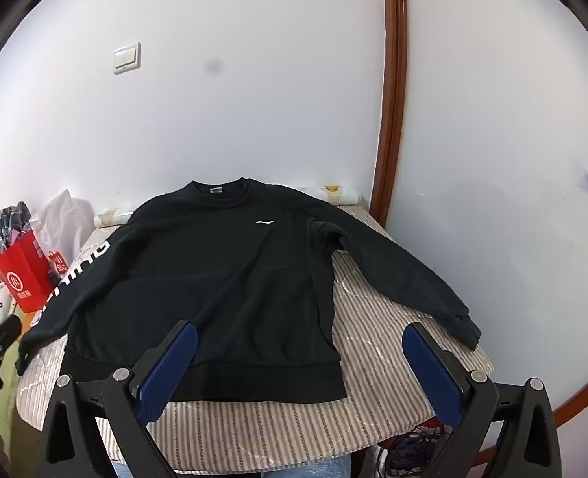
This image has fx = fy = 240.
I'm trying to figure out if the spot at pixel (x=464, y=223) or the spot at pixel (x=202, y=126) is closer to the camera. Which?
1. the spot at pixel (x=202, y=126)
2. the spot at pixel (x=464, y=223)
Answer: 2
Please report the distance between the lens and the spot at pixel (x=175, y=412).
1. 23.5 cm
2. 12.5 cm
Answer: 1
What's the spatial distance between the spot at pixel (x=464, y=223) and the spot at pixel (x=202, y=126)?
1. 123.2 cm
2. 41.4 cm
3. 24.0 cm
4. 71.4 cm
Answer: 4
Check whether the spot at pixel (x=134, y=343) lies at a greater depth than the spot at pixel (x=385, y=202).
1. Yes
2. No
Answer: 2
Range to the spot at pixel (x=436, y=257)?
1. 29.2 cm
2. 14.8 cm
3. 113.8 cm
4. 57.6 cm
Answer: 4
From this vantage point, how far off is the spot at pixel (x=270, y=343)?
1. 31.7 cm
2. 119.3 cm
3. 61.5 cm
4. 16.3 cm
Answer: 1
